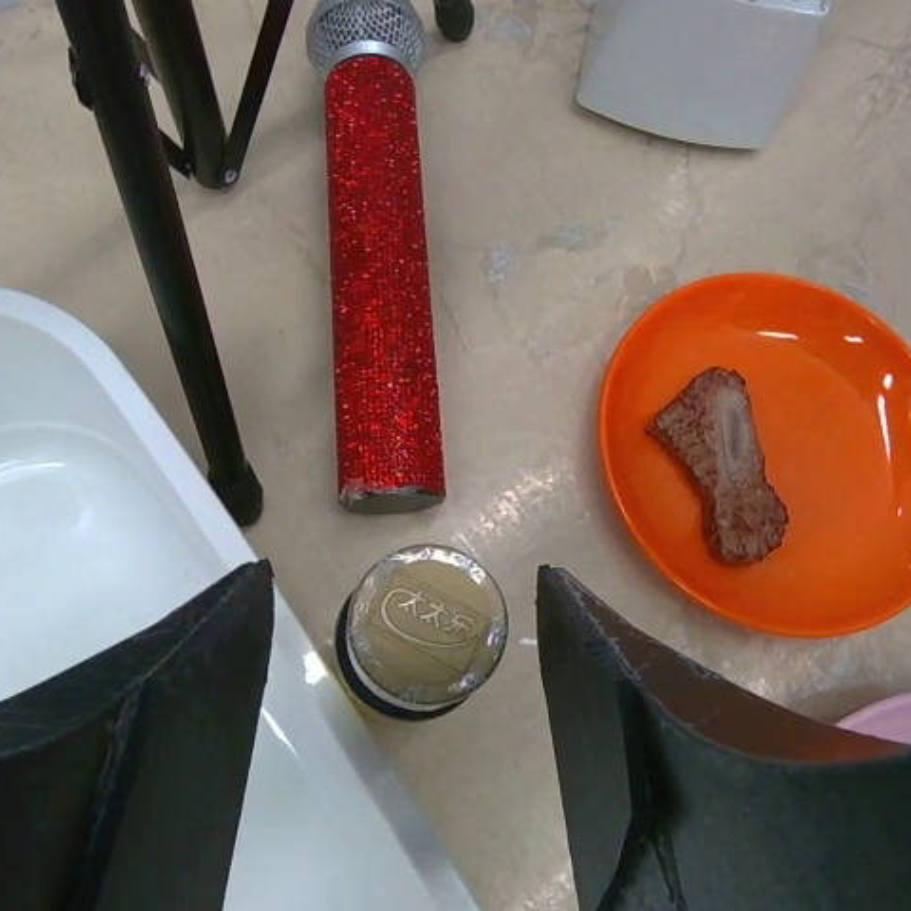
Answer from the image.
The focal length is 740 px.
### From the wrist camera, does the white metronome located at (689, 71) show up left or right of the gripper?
right

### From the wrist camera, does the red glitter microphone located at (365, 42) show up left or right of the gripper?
left

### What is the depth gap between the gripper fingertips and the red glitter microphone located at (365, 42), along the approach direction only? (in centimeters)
24.6 centimeters

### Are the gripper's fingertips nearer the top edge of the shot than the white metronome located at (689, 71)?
no

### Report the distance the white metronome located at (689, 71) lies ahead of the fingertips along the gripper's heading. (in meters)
0.254 meters

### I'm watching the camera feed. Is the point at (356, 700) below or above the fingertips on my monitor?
below

